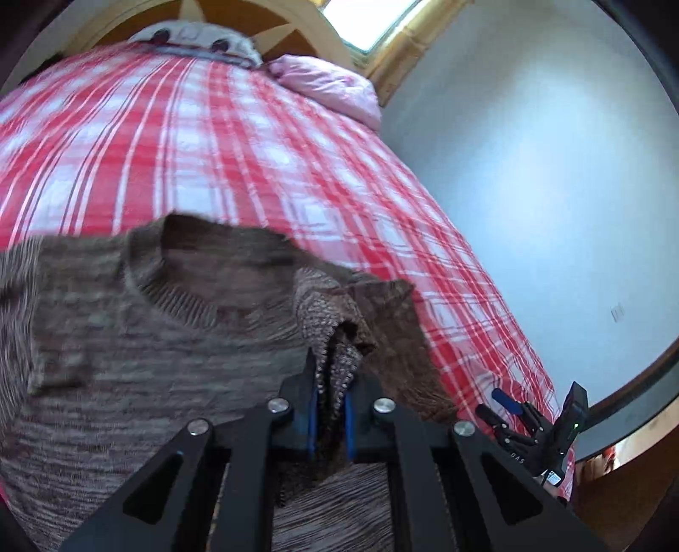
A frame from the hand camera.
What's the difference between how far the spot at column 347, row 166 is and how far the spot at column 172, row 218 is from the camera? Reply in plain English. I'd say 36 cm.
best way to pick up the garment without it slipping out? pinch a thick fold, lift slowly
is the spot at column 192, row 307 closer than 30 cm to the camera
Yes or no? Yes.
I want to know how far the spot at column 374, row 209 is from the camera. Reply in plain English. It's roughly 48 cm from the lens.
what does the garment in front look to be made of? It looks like a soft knitted fabric.
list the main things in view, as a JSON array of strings ["brown-grey sweater", "bed", "red and white plaid bedspread", "pink bundled fabric", "white cushion with a face on it", "black gripper", "second black gripper", "wall", "window"]
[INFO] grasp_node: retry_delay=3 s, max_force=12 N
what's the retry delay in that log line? 3 s
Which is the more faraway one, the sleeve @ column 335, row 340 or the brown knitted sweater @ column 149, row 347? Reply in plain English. My answer is the brown knitted sweater.
